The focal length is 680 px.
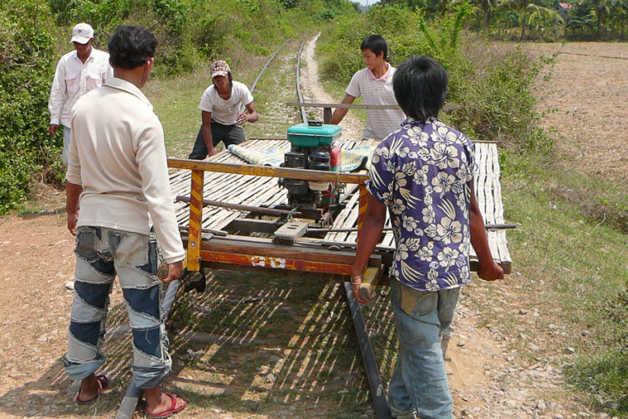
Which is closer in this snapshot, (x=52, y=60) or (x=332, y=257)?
(x=332, y=257)

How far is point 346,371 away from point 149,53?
226 centimetres

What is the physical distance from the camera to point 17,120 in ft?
26.1

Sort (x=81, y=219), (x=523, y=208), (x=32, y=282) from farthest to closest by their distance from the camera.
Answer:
1. (x=523, y=208)
2. (x=32, y=282)
3. (x=81, y=219)

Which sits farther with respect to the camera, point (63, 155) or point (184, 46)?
point (184, 46)

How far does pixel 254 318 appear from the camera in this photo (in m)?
5.04

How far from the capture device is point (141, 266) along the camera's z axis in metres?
3.39

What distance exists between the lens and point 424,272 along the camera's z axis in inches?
126

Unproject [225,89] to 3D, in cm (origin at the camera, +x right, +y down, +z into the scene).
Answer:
(-84, -114, 636)

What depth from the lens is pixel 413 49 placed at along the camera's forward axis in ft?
55.0

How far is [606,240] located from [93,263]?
22.0 ft

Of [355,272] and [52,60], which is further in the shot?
[52,60]

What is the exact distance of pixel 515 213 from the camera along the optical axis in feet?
26.3

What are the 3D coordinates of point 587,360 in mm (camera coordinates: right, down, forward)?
(1813, 999, 4497)

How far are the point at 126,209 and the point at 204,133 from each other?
3.11 m

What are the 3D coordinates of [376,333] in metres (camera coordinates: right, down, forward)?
(0.45, 0.88, 4.86)

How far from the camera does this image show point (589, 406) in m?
4.00

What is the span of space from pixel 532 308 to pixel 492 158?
154 cm

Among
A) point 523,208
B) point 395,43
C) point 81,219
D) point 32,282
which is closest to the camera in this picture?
point 81,219

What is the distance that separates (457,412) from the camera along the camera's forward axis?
3897 millimetres

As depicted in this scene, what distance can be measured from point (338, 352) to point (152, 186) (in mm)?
1936

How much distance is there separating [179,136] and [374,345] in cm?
725

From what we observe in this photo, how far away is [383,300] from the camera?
215 inches
